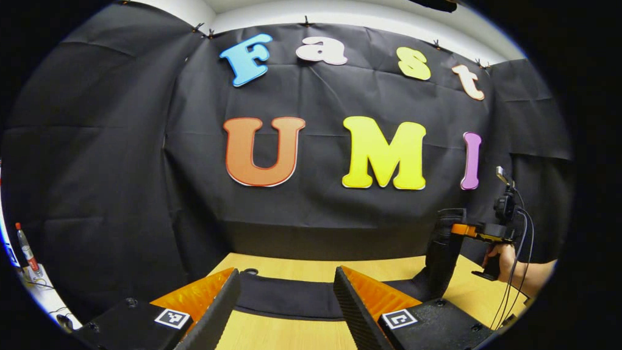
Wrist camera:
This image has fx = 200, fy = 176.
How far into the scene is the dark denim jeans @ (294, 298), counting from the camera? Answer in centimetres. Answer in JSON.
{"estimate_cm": 42.4}
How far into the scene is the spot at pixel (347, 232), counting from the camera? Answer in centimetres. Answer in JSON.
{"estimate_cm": 69.0}
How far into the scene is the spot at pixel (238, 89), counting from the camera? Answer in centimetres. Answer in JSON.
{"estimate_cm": 75.8}
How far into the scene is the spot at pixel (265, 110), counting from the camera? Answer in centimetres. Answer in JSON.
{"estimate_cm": 74.0}
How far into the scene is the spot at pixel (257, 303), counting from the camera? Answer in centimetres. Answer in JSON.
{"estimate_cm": 38.4}
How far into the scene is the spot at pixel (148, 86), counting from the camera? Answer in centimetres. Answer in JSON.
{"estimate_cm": 55.9}
